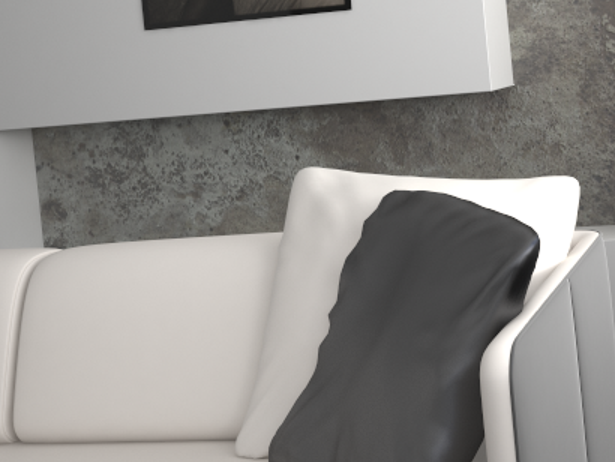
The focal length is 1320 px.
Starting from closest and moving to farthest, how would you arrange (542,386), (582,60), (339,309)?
(542,386), (339,309), (582,60)

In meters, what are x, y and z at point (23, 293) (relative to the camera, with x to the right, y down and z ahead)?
(-0.55, 0.11, 2.71)

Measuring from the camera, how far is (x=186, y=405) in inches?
98.5

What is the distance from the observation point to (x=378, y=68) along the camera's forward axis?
4200 millimetres

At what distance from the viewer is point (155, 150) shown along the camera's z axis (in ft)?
16.0

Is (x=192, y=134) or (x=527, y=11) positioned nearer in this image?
(x=527, y=11)

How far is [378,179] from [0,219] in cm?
278

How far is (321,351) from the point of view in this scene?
2.23m

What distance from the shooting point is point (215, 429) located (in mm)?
2486

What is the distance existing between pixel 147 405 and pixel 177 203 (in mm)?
2398

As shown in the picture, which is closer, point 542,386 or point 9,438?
point 542,386

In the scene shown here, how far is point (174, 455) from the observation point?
95.9 inches

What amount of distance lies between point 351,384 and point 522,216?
1.41 feet

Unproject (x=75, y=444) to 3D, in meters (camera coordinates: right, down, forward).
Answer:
(-0.42, 0.39, 2.61)

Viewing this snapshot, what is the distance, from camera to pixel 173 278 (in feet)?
8.41

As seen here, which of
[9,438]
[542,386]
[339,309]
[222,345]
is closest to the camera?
[542,386]

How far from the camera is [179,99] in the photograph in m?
4.50

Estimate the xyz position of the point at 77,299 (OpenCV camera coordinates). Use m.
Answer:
(-0.43, 0.12, 2.63)

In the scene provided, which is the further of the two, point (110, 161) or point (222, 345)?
point (110, 161)

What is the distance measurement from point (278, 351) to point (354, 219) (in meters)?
0.26

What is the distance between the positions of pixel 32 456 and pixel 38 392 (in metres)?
0.13

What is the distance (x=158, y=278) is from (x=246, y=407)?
1.01ft

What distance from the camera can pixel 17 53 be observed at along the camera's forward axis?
471 centimetres
